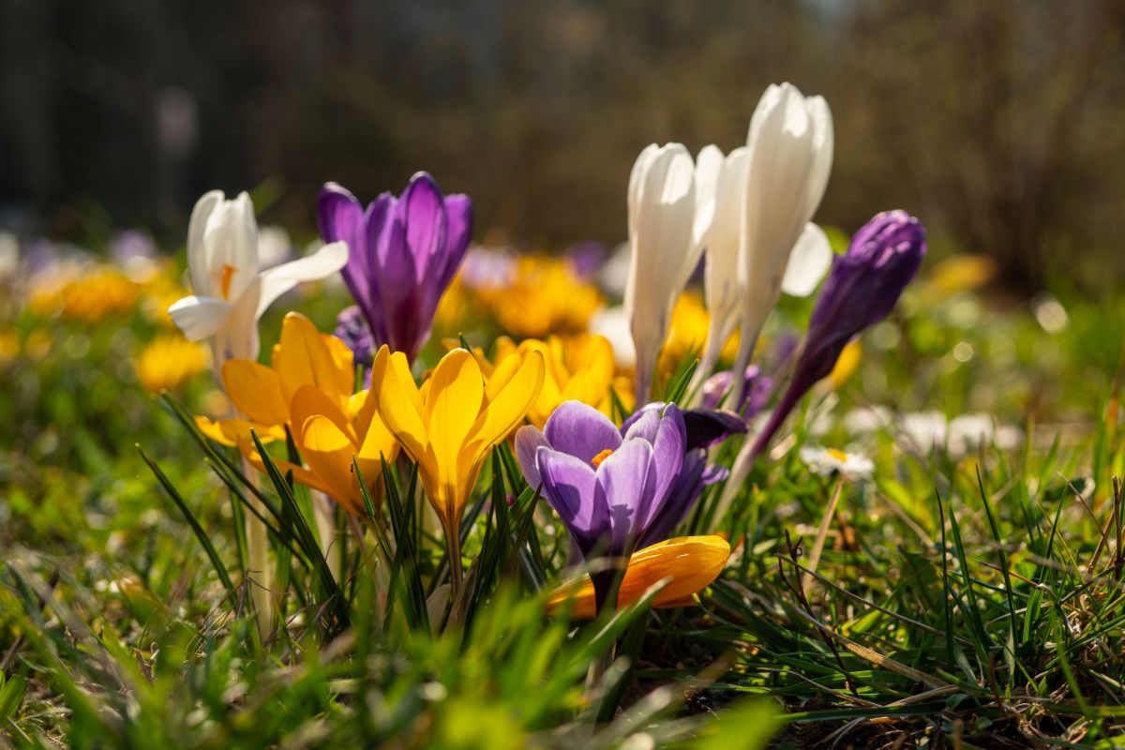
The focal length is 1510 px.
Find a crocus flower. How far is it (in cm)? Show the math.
Location: (778, 201)
Opposite edges: (738, 400), (799, 92)
Span in pixels = sqrt((799 - 738)^2 + (400 - 92)^2) = 314 px
Real span ≈ 7.8 cm
Depth = focal length * real span / span in pixels = 1510 * 7.8 / 314 = 37.5 cm
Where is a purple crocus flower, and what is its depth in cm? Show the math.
Location: (853, 303)
Opposite edges: (752, 462), (909, 215)
Span in pixels = sqrt((909 - 752)^2 + (462 - 215)^2) = 293 px
Real span ≈ 7.3 cm
Depth = focal length * real span / span in pixels = 1510 * 7.3 / 293 = 37.6 cm
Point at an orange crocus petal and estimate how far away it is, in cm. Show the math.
Location: (651, 571)
Opposite edges: (547, 609), (729, 551)
Span in pixels = sqrt((729 - 547)^2 + (609 - 551)^2) = 191 px
Real span ≈ 4.1 cm
Depth = focal length * real span / span in pixels = 1510 * 4.1 / 191 = 32.4 cm
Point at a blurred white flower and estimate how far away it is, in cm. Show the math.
Location: (237, 277)
Opposite edges: (215, 375), (248, 197)
Span in pixels = sqrt((248 - 215)^2 + (375 - 197)^2) = 181 px
Real span ≈ 4.5 cm
Depth = focal length * real span / span in pixels = 1510 * 4.5 / 181 = 37.5 cm
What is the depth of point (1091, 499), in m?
0.458
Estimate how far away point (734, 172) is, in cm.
39.0
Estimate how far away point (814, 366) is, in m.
0.390
